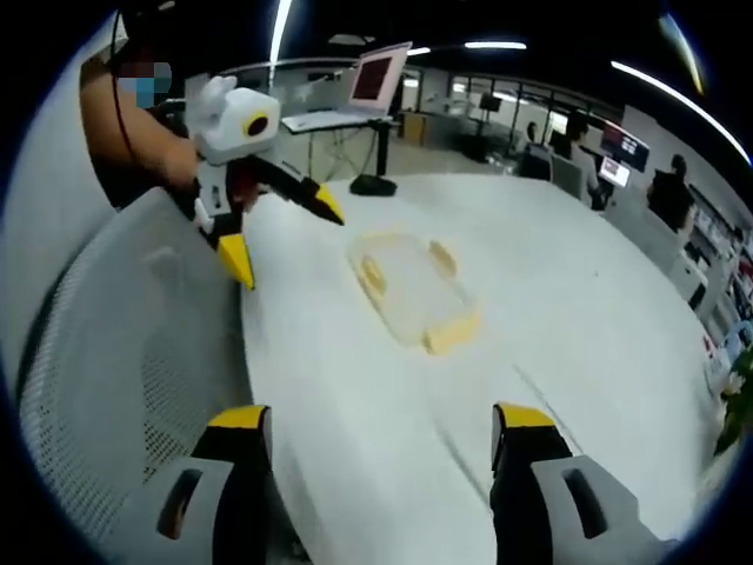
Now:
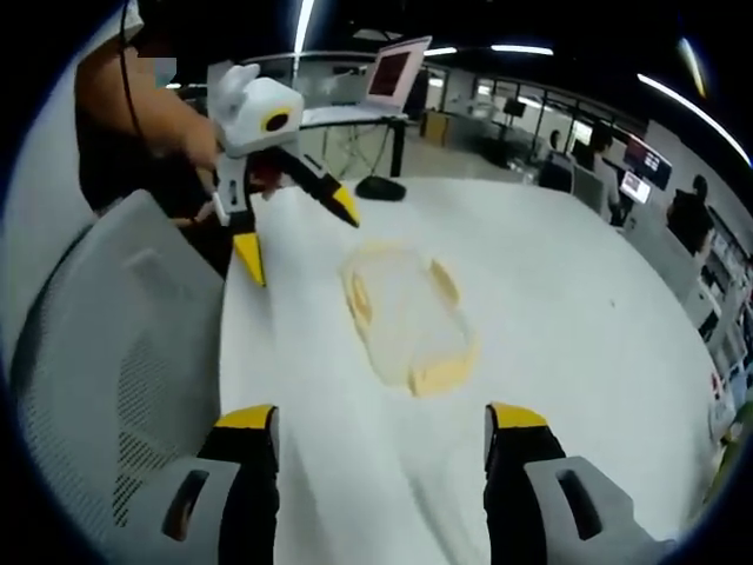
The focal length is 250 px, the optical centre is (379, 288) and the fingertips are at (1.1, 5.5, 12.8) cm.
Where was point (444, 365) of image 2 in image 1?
[452, 327]
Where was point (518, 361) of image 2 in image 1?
[516, 324]
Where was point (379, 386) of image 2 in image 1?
[397, 347]
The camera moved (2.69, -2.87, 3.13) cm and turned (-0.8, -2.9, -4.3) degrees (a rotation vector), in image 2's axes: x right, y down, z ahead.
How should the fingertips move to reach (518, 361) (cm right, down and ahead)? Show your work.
Match in image 1: (516, 324)
Lens distortion: too large to triangulate
Depth by eye ≈ 22.9 cm
Right of the camera ≈ 14.8 cm
Down from the camera ≈ 7.8 cm
Offset = (right, down, depth) - fingertips = (14.8, 7.8, 22.9) - (1.1, 5.5, 12.8) = (13.7, 2.3, 10.1) cm
Between the fingers? no
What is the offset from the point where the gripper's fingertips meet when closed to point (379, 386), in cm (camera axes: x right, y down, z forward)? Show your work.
Match in image 1: (397, 347)
Lens distortion: too large to triangulate
Depth by eye ≈ 20.5 cm
Right of the camera ≈ 0.0 cm
Down from the camera ≈ 8.5 cm
Offset = (right, down, depth) - fingertips = (0.0, 8.5, 20.5) - (1.1, 5.5, 12.8) = (-1.1, 3.0, 7.7) cm
Between the fingers? no
